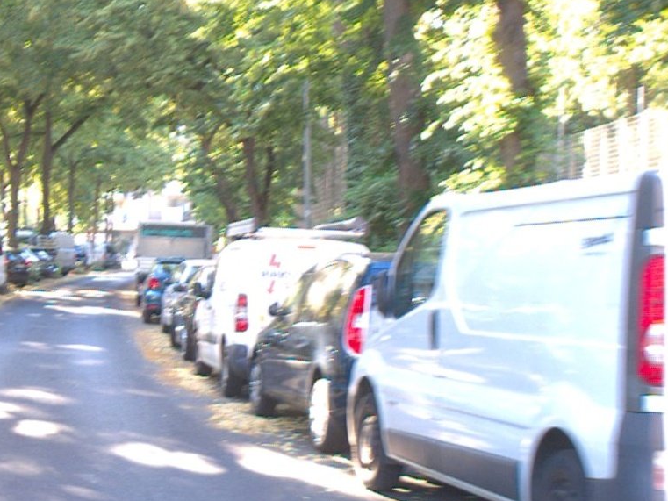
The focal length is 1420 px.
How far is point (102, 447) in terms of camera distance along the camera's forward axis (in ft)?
38.7

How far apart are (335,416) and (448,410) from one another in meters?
3.12

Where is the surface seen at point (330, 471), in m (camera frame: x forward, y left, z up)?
(10.96, 0.03, -1.62)

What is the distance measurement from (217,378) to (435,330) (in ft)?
34.7

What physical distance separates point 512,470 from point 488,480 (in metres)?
0.38

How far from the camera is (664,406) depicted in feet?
20.5

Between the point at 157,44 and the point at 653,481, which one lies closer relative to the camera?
the point at 653,481

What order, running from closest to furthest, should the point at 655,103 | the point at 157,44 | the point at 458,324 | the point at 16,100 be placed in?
1. the point at 458,324
2. the point at 157,44
3. the point at 655,103
4. the point at 16,100

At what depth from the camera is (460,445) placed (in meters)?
8.36

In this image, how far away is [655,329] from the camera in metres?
6.40

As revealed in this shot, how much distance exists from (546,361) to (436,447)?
1646 mm

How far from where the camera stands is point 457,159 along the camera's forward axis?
77.4 feet

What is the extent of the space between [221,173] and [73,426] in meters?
42.9

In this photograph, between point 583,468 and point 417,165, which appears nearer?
point 583,468

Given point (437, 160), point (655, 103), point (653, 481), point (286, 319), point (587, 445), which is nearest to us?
point (653, 481)

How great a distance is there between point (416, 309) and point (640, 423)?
308 centimetres

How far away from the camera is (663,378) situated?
641 centimetres

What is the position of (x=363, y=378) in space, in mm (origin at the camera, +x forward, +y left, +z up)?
(10607, -216, -908)

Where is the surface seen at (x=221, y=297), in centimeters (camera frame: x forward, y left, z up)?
(1709, 136, -55)

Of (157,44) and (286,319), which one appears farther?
(157,44)

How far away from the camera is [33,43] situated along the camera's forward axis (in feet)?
158

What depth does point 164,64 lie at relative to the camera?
141ft

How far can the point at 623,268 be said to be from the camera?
6.67m
